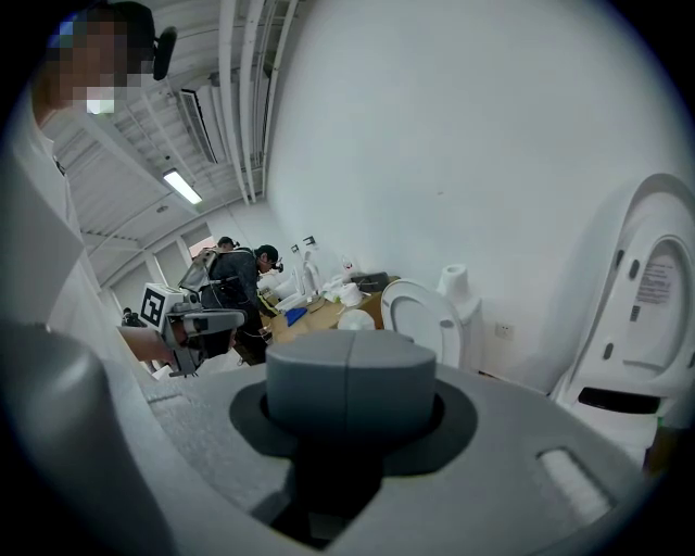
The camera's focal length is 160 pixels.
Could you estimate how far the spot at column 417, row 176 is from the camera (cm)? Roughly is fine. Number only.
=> 60
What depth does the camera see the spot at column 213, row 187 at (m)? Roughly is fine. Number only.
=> 2.61
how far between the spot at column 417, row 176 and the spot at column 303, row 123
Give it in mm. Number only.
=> 1158
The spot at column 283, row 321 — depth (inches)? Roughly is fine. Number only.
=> 43
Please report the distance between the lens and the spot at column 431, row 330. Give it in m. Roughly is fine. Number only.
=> 0.49
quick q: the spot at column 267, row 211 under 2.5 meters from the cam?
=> Nope.
